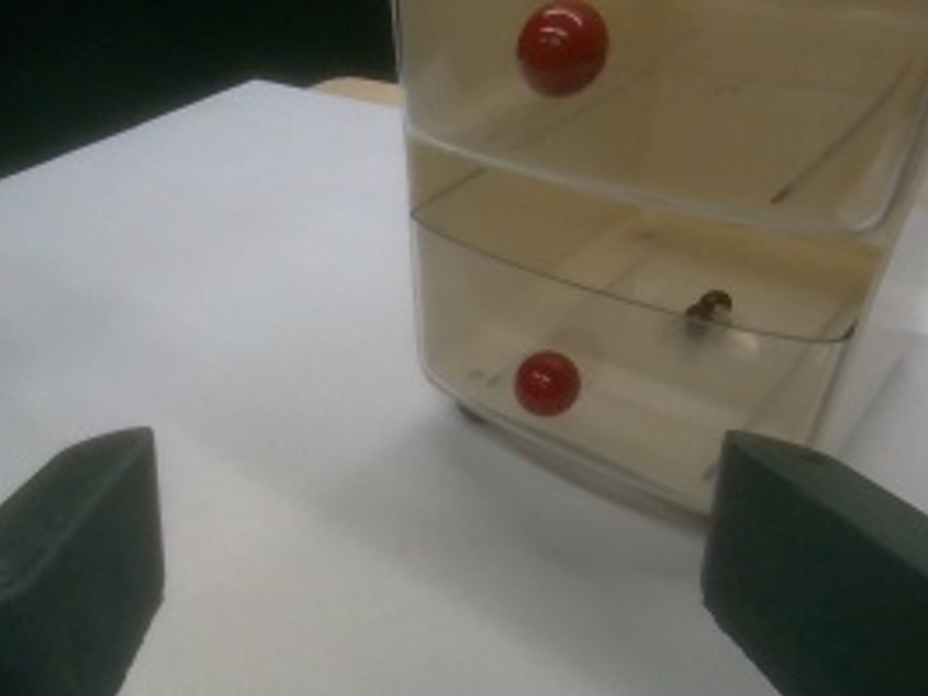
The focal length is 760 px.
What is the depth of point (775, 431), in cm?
18.3
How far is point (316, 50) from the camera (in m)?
0.743
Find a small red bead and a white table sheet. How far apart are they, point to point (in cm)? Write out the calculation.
Small red bead: pixel (548, 382), depth ≈ 19.6 cm
White table sheet: pixel (439, 662), depth ≈ 20.4 cm
Difference across the image ≈ 7.9 cm
Depth difference = 20.4 − 19.6 = 0.8 cm
Total distance = √(difference across the image² + depth difference²) = √(7.9² + 0.8²) = 7.9 cm
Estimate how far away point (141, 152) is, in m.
0.531
